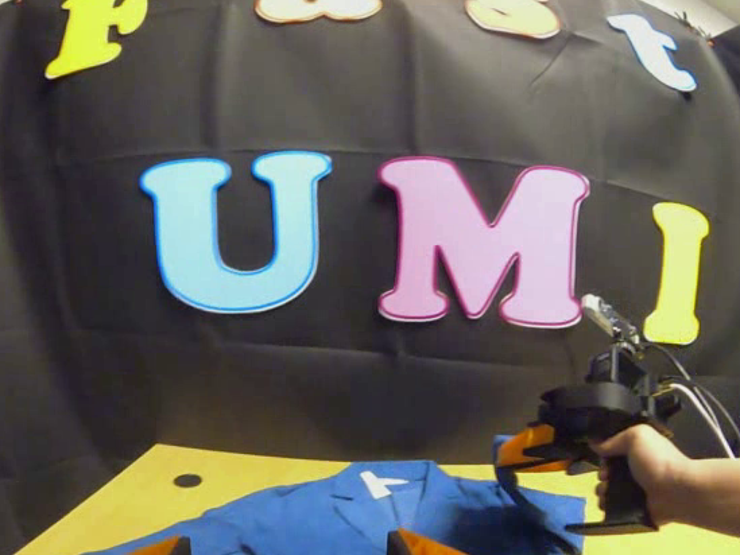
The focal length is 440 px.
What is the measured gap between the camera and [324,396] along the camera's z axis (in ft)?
2.500

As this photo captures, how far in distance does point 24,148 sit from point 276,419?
861mm

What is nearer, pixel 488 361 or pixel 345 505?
pixel 345 505

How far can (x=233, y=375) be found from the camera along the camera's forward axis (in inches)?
29.96

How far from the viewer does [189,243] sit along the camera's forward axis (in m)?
0.726

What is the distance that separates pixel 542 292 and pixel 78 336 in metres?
0.919

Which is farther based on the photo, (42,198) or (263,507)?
(42,198)

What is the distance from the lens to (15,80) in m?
0.646

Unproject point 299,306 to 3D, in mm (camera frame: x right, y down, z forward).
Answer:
(-122, 57, 749)

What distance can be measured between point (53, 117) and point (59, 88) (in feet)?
0.284

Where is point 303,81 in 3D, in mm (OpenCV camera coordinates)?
(-100, -418, 722)

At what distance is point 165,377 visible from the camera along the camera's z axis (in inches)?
29.87

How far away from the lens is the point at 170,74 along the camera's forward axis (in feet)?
2.300

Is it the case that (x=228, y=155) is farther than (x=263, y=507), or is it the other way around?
(x=228, y=155)

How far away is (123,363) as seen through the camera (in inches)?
29.75

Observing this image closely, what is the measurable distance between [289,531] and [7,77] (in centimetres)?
121.6

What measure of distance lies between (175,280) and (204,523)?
482 millimetres

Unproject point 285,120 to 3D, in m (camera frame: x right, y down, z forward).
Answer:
(-0.137, -0.326, 0.724)

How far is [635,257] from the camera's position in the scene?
2.402ft

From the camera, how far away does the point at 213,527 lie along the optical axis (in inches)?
18.76

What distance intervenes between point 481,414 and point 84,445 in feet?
2.896
